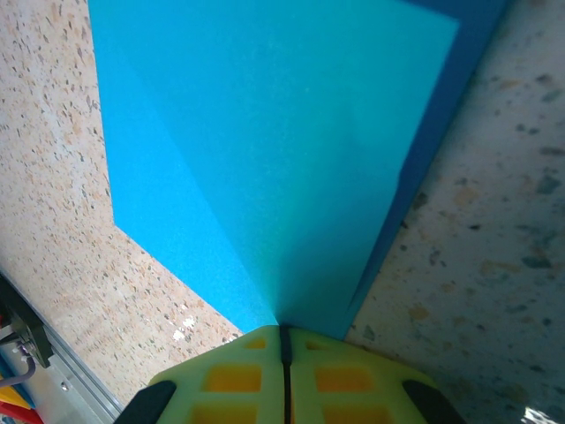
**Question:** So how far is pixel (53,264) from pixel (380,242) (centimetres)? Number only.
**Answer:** 22

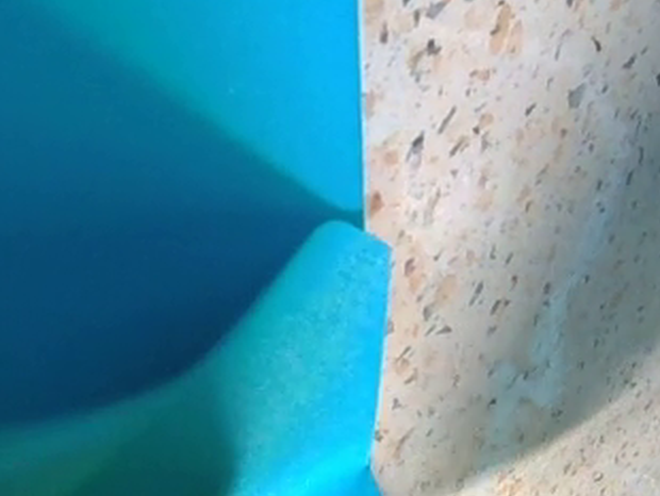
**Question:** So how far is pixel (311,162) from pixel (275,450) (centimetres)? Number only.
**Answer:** 3

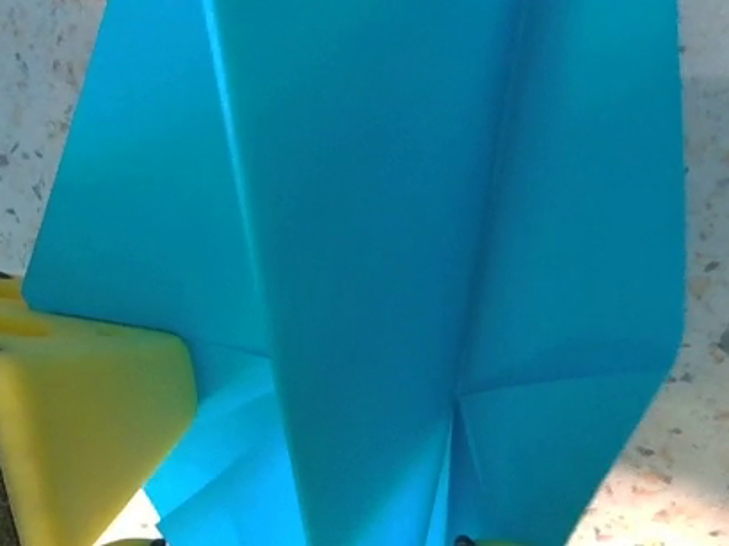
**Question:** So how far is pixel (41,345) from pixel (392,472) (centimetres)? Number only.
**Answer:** 5

